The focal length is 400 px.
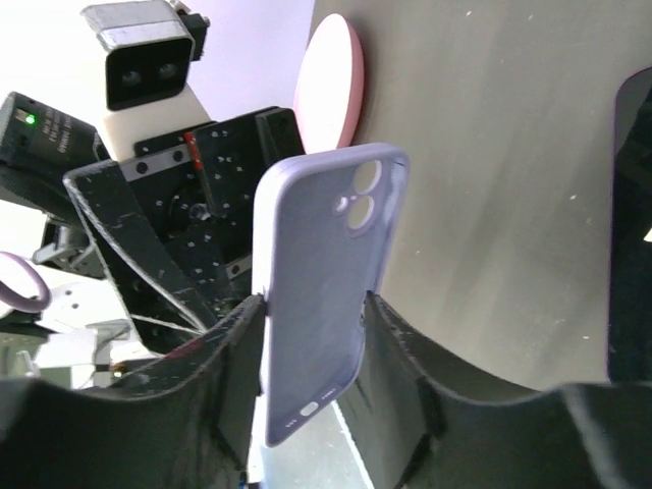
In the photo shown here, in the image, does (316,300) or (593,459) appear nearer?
(593,459)

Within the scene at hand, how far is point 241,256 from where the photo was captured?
252 mm

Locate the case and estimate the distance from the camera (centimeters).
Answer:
(326, 235), 15.6 centimeters

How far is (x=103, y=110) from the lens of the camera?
0.611 ft

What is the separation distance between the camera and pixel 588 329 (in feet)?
0.648

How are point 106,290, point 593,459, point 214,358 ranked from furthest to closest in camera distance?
point 106,290, point 214,358, point 593,459

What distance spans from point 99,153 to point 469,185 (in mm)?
242

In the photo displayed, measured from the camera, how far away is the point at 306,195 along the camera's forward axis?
13.8 cm

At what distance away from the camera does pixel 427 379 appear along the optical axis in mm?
73

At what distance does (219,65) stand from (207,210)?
0.522 m

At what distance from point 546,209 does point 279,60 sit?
575mm

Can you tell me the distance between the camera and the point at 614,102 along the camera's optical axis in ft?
0.626

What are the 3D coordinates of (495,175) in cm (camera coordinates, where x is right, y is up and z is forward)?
(11.1, 4.7, 26.0)

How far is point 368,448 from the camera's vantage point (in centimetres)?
38.5

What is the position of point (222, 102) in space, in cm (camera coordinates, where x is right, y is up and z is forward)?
(-17.7, 24.9, 68.2)

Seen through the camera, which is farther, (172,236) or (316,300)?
(172,236)

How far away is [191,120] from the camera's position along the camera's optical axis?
21.5cm

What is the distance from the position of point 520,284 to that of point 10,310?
488 millimetres
